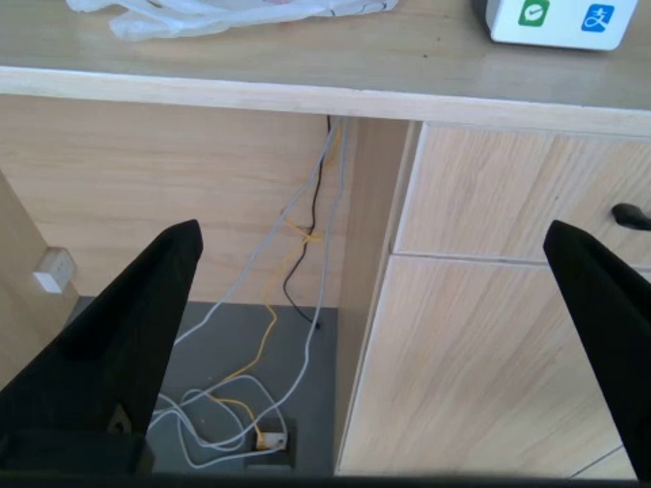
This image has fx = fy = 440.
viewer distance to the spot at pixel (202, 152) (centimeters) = 92
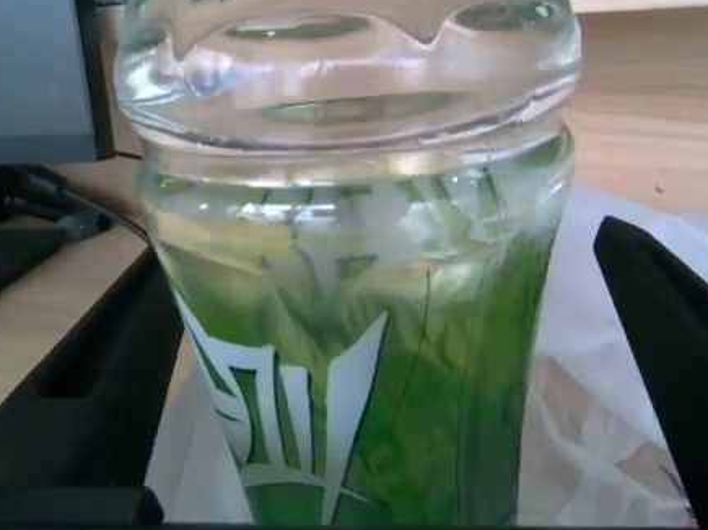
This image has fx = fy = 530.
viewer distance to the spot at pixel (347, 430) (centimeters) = 8
